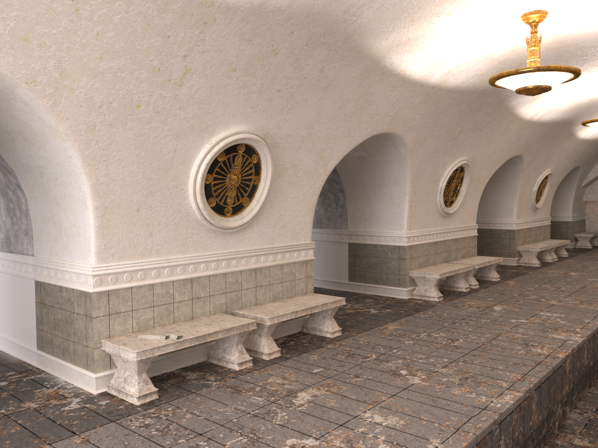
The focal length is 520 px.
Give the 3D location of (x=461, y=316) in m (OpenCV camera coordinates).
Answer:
(2.52, 1.44, 8.03)

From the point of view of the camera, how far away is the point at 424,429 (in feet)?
13.5

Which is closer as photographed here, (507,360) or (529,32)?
(507,360)

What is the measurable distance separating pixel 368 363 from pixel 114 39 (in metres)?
4.11

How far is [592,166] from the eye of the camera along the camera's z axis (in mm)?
18321

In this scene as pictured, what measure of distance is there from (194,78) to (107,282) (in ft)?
7.01

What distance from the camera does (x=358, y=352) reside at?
20.4ft

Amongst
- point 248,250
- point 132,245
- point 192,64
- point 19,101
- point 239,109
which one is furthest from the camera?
point 248,250

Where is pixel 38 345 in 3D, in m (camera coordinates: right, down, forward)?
(-2.88, 1.34, 5.73)

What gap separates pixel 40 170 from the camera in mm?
5158

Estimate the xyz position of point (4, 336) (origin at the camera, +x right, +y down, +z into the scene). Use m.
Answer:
(-3.61, 1.38, 6.37)

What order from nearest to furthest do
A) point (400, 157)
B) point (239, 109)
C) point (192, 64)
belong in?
point (192, 64) < point (239, 109) < point (400, 157)

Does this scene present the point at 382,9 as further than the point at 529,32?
No

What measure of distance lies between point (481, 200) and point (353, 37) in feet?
32.9

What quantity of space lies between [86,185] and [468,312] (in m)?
6.10

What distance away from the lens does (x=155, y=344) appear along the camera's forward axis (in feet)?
15.7

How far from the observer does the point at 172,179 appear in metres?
5.40

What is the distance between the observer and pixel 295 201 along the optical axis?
6.99 m

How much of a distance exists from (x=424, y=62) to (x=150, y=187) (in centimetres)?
398

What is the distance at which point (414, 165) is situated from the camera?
357 inches

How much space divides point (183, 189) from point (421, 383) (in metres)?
3.16

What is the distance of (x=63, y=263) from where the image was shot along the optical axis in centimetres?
523

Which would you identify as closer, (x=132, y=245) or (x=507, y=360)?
(x=132, y=245)
